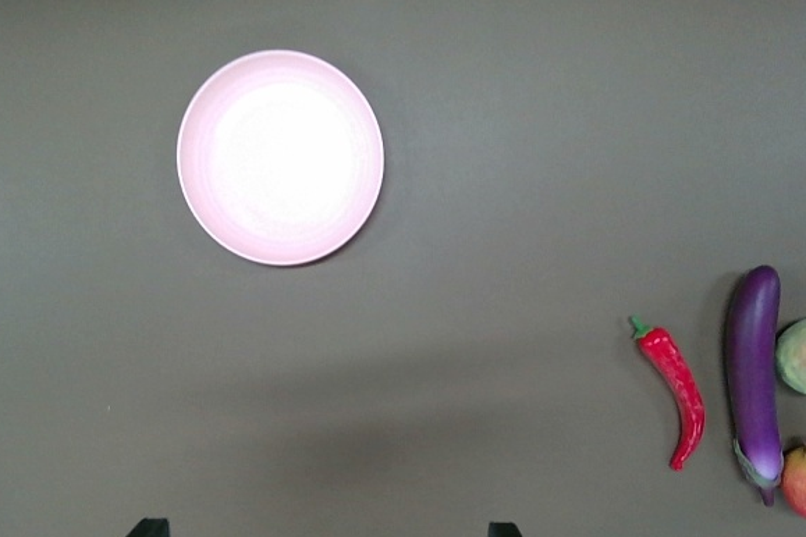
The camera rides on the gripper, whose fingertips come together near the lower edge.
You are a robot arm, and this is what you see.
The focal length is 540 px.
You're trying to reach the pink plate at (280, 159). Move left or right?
Left.
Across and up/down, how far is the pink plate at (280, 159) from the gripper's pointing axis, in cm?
7.3cm left, then 19.6cm up.
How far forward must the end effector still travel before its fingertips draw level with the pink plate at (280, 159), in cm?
Around 38.3cm.
